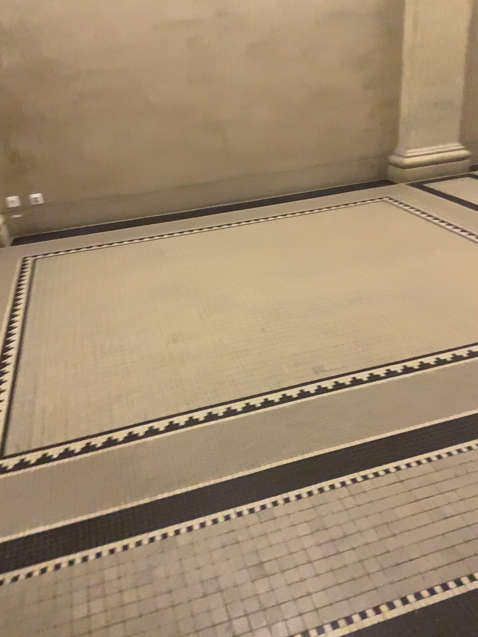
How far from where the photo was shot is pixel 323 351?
2.46 metres

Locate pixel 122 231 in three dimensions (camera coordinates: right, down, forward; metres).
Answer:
(-0.96, -0.67, 4.39)

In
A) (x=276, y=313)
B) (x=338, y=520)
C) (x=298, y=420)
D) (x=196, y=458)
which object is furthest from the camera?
(x=276, y=313)

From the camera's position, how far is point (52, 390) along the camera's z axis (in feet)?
7.73

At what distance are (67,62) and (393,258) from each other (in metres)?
2.87

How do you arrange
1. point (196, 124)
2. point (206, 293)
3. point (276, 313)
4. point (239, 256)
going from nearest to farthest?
1. point (276, 313)
2. point (206, 293)
3. point (239, 256)
4. point (196, 124)

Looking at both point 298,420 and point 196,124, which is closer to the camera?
point 298,420

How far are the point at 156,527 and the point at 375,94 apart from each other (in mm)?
4495

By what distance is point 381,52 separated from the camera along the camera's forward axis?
475 centimetres

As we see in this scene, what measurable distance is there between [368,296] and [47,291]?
199cm

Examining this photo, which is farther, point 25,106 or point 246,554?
point 25,106

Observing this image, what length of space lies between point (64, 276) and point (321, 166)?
267 cm

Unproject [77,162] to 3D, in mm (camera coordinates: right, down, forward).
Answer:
(-1334, -1244, 4375)

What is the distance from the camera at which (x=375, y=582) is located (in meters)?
1.41

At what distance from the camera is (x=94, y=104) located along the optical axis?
4.23m

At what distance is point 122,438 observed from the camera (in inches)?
80.0

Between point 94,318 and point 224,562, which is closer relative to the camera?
point 224,562

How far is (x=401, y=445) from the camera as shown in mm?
1862

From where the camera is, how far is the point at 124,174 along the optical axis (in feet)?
14.9

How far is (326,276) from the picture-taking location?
3.23 metres

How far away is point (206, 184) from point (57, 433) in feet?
10.4

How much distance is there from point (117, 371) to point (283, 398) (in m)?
0.81

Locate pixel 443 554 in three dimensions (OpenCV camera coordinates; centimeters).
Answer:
(57, 68, 147)
